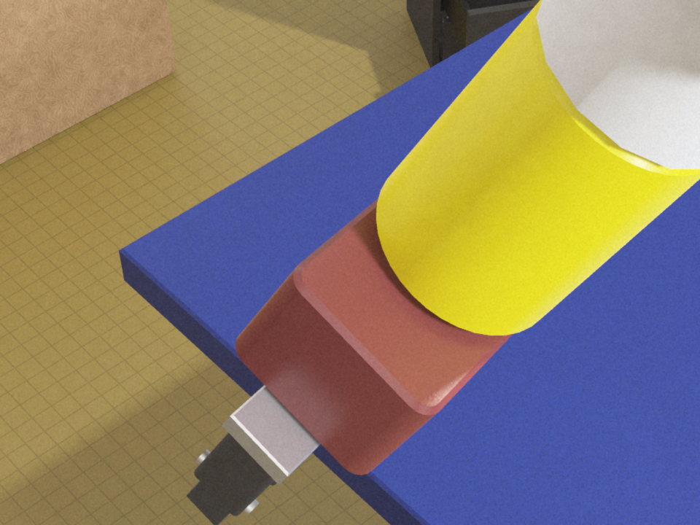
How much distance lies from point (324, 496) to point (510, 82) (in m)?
1.39

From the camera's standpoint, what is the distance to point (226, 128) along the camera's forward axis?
6.860ft

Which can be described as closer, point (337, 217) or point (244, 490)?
point (244, 490)

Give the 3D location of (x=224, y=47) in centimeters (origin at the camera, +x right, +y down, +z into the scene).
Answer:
(-18.4, -31.4, 221.8)

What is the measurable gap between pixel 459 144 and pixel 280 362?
2.68 inches

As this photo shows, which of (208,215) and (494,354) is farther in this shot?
(208,215)

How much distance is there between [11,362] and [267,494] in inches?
14.48

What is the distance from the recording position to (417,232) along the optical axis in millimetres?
332

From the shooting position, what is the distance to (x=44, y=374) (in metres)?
1.79

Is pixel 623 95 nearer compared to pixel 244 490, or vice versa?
pixel 623 95

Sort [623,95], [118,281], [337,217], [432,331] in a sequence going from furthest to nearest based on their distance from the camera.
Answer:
[118,281]
[337,217]
[432,331]
[623,95]

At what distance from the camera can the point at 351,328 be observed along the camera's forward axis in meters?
0.33

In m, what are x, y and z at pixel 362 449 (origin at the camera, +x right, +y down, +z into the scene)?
(0.003, 0.043, 0.346)

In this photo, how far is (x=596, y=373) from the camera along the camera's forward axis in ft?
2.74

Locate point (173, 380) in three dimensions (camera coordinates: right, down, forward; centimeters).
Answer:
(-20.6, 13.8, 177.7)

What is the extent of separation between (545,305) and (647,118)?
0.07 m

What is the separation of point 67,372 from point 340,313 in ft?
4.92

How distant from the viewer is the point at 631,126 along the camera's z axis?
28.4 cm

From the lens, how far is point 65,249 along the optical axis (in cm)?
193.2

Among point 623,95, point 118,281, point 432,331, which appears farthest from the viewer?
point 118,281

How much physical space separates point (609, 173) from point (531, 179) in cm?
1.6

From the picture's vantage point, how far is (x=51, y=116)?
206.0cm

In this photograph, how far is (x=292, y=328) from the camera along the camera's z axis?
33.9 centimetres
